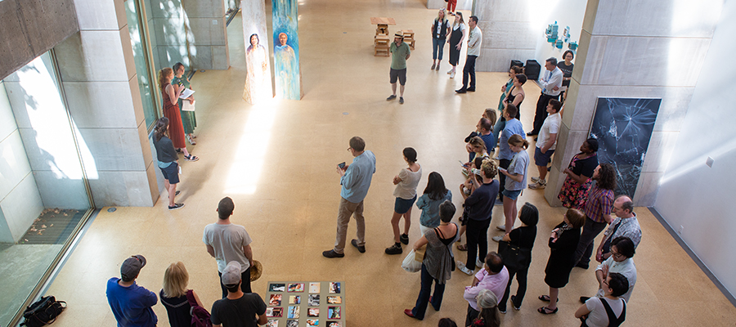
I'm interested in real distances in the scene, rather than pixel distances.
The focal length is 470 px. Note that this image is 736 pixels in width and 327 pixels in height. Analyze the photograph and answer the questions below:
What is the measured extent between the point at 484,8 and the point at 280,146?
6746 mm

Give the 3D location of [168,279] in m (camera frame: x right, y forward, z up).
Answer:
(-1.71, 4.06, -1.00)

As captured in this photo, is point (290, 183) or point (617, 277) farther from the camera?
point (290, 183)

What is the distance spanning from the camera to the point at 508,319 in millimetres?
5516

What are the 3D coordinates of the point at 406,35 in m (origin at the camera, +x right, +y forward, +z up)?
(1.18, 14.65, 3.96)

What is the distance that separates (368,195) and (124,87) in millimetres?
3870

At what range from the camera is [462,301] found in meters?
5.73

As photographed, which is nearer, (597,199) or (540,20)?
(597,199)

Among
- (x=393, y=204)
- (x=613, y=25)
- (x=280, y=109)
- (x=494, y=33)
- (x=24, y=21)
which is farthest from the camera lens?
(x=494, y=33)

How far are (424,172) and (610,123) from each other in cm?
300

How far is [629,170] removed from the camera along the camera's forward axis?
7.14m

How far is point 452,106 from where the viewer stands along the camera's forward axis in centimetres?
1094

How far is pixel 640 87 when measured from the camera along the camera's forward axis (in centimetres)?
671

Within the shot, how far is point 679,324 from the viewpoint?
5539 millimetres

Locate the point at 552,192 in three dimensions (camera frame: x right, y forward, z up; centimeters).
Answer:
(292, 750, -46)

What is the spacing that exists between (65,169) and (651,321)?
25.7ft

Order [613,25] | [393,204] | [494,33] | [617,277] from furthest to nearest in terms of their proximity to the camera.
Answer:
[494,33]
[393,204]
[613,25]
[617,277]

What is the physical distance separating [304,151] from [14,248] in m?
4.58

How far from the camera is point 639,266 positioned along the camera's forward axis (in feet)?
21.0

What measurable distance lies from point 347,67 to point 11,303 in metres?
9.56

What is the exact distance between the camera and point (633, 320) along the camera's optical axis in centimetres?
556

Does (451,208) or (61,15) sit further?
(61,15)

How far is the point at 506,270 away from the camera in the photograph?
4637mm
